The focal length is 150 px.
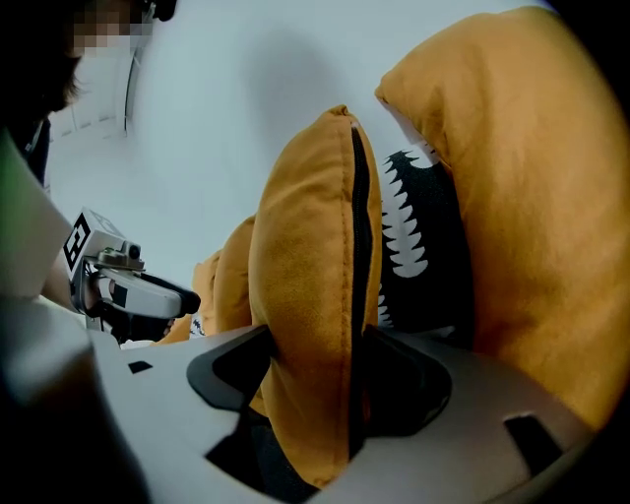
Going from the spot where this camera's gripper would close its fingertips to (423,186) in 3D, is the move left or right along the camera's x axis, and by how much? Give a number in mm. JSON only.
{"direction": "right", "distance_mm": 134}

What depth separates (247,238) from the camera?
0.792 feet

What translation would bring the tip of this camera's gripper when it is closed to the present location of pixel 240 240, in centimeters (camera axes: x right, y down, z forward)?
(-12.7, -7.4, 13.9)

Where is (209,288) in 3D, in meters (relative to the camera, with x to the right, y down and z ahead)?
(-0.306, 0.104, 0.364)

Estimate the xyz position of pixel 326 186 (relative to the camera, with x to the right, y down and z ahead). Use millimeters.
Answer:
(6, -41, 88)

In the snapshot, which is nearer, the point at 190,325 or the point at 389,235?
the point at 389,235

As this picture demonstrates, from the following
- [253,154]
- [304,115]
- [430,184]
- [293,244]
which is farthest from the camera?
[253,154]

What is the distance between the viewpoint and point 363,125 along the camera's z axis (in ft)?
0.622

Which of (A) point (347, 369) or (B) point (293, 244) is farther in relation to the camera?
(B) point (293, 244)

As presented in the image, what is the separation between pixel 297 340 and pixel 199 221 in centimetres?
74.6

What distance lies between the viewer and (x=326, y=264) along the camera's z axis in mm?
78

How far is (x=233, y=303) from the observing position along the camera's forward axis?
0.221 m

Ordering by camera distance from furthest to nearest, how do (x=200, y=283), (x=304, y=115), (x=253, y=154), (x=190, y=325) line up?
(x=190, y=325)
(x=200, y=283)
(x=253, y=154)
(x=304, y=115)

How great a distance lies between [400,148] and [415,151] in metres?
0.044

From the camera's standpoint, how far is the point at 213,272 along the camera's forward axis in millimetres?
357

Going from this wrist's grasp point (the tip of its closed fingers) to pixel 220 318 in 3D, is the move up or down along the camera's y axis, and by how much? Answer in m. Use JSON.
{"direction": "down", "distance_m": 0.064}

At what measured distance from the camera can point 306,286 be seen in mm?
79

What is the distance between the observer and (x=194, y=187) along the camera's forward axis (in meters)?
0.477

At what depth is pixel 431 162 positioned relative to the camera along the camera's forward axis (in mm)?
134

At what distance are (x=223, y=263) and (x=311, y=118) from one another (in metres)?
0.313

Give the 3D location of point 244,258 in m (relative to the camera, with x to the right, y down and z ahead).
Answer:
(-0.121, 0.010, 0.236)

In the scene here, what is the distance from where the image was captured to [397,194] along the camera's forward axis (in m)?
0.167

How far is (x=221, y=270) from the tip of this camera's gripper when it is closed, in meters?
0.219

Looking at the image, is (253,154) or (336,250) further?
(253,154)

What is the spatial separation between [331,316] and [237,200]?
18.10 inches

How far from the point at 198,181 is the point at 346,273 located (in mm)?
663

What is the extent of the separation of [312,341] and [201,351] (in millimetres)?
51
